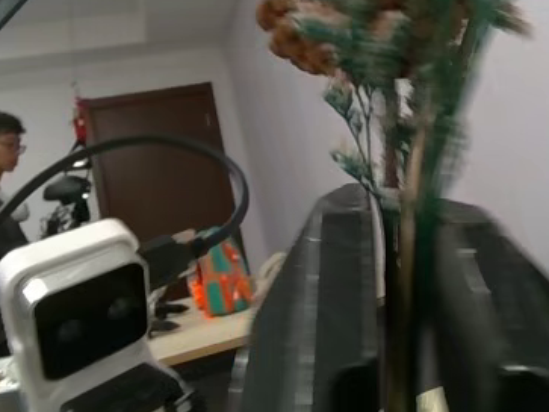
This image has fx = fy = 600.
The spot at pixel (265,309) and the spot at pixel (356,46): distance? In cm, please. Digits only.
4.5

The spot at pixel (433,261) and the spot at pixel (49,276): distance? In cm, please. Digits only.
16.9

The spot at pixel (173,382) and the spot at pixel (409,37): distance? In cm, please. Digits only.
18.1

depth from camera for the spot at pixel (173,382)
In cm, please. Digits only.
23.4

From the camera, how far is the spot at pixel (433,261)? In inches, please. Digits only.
3.2

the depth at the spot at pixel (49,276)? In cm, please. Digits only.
21.8

